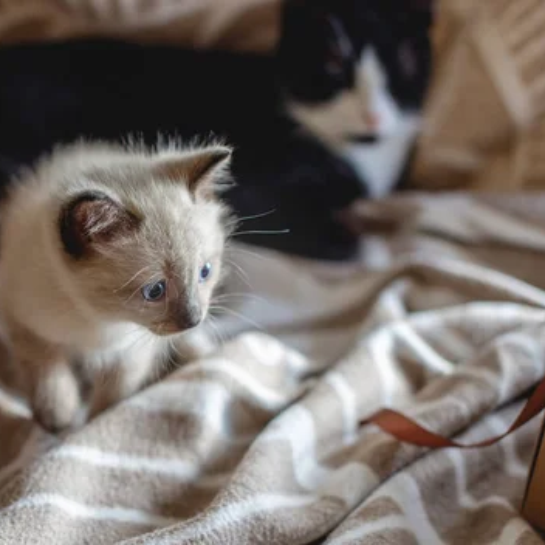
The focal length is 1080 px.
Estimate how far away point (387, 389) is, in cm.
50.2
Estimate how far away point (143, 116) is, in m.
0.607
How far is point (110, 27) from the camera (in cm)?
63.4
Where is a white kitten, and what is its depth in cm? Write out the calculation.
Position in the image: (107, 268)
Opposite edges: (36, 417), (169, 147)
Apparent size = √((169 − 36)² + (417 − 147)²) = 301 px
True size ≈ 12.7 cm
Distance from the camera = focal length × true size / apparent size = 1080 × 12.7 / 301 = 45.6 cm
